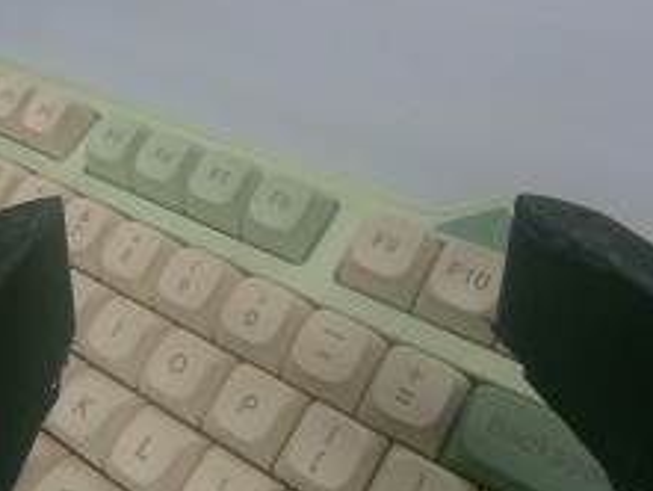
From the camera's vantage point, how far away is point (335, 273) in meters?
0.16

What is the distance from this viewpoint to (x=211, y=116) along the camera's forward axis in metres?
0.23

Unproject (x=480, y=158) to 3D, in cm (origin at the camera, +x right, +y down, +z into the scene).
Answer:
(4.7, -2.8, 21.1)

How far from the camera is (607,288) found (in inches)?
3.35

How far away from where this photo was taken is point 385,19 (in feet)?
0.83

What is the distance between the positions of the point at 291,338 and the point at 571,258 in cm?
6.9

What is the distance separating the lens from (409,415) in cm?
12.9

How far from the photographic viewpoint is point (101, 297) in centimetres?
15.5

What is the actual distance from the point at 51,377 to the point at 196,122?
160mm

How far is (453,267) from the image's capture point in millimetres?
142

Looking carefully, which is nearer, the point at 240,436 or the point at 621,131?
the point at 240,436

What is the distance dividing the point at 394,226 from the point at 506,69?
0.361 feet

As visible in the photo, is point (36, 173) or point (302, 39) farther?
point (302, 39)

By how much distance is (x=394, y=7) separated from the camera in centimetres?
25.7

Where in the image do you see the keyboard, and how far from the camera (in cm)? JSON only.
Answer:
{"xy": [208, 332], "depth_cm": 14.8}

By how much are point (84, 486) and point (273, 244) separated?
6.9cm

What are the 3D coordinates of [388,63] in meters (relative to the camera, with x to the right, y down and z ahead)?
(0.022, -0.067, 0.240)
